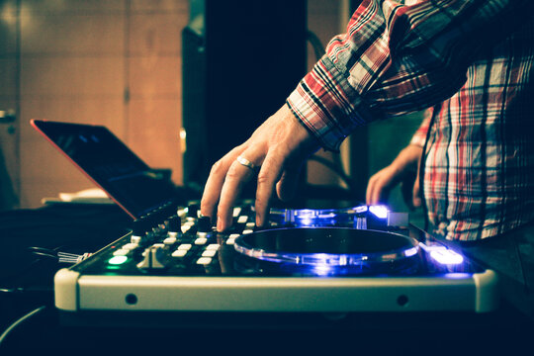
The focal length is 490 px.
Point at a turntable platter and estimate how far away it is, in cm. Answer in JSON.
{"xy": [329, 249], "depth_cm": 34.9}
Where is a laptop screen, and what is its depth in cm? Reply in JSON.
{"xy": [110, 165], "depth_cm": 60.1}
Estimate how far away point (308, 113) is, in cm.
41.5
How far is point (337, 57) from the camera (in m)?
0.405
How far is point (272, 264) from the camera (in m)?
0.334
